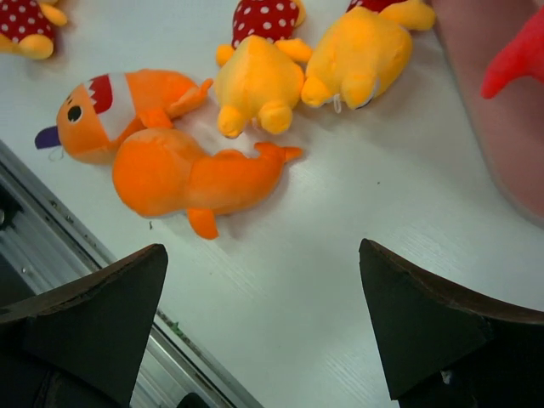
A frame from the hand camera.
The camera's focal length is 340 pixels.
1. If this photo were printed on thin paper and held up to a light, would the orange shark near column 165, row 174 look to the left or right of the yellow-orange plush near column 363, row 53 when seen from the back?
Right
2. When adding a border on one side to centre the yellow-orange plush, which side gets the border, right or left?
Right
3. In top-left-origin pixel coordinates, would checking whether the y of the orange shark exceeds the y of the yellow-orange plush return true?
Yes
